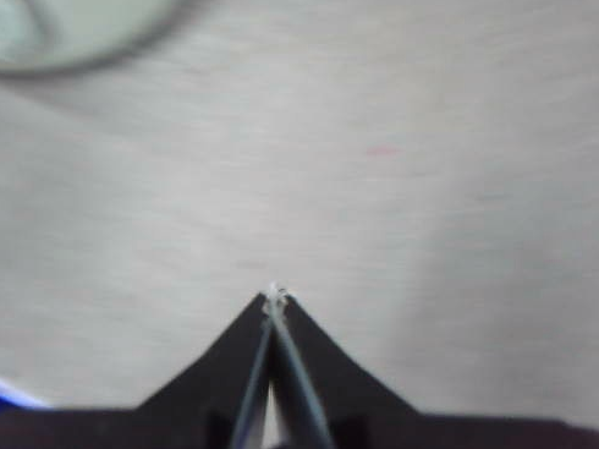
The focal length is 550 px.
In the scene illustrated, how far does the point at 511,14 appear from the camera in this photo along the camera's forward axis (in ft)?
1.586

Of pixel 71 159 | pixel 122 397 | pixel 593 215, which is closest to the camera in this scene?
pixel 122 397

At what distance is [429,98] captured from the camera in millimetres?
441

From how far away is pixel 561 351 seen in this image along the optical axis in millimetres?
380

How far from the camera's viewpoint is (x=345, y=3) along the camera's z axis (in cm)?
46.7

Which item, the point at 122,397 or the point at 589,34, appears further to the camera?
the point at 589,34

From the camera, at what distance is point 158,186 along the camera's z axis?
15.23 inches

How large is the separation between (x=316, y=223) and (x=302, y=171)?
0.041 metres

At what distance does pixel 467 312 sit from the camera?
0.381 m

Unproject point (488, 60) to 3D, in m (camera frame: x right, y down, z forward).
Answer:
(0.157, -0.137, 0.462)

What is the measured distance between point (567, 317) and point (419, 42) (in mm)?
242

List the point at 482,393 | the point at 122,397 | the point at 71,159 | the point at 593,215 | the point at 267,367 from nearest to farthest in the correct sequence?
the point at 267,367, the point at 122,397, the point at 482,393, the point at 71,159, the point at 593,215

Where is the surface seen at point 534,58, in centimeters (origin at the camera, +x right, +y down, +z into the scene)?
(19.8, -14.1, 46.9)

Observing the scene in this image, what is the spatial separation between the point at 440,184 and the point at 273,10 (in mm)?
201

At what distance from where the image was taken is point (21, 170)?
0.378 meters

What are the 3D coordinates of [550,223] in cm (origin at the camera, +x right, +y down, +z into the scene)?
(18.4, -0.1, 41.3)

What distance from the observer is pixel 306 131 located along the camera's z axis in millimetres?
417

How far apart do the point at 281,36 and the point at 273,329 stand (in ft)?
1.245

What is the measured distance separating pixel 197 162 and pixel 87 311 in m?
0.127

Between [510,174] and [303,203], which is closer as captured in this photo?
[303,203]

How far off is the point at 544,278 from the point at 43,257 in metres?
0.342

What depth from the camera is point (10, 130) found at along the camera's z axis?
0.388 meters

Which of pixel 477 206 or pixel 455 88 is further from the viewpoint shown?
pixel 455 88
